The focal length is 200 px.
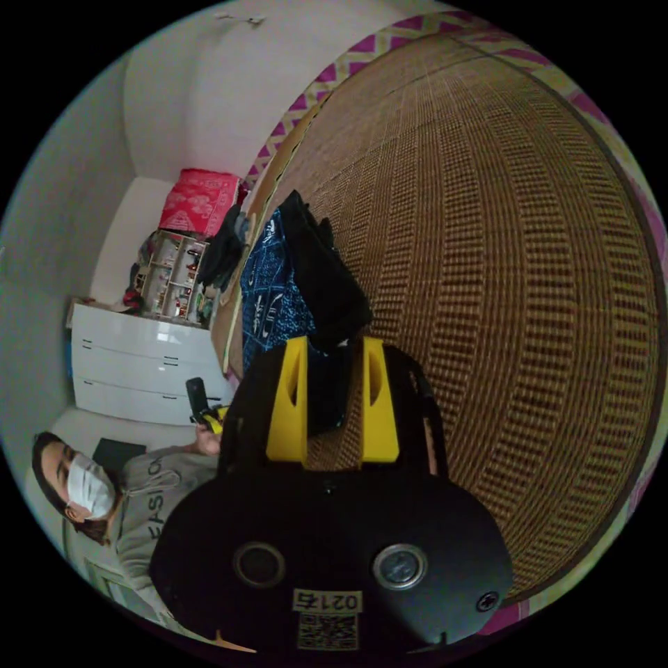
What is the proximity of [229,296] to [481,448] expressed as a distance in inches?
46.18

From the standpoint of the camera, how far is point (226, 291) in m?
1.00

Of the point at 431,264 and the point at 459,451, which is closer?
the point at 459,451

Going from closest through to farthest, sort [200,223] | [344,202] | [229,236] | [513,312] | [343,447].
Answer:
[513,312] → [343,447] → [344,202] → [229,236] → [200,223]

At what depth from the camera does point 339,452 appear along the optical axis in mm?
226

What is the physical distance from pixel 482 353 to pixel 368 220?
231 millimetres

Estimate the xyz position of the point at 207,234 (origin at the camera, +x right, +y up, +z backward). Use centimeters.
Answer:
(-189.8, 152.8, -230.6)

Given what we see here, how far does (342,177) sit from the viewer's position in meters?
0.32

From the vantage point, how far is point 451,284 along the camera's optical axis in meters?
0.16

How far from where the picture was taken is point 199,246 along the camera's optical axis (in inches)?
100.58

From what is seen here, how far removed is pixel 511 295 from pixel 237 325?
32.69 inches

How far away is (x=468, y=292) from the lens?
14.3 cm

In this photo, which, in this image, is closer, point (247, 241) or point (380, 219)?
point (380, 219)

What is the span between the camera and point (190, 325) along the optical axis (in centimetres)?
247.9

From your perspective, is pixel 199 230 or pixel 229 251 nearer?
pixel 229 251

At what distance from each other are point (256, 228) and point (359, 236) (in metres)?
0.85

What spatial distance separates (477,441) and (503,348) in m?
0.07

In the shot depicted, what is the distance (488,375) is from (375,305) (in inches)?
5.59

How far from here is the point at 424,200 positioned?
180mm

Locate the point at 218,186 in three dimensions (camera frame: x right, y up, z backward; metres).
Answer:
(-1.774, 2.272, -2.109)

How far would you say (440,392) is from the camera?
5.95 inches

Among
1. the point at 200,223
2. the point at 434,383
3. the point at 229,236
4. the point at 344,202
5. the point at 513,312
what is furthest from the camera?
the point at 200,223

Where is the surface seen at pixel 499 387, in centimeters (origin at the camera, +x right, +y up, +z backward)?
(12.1, -3.6, -11.4)
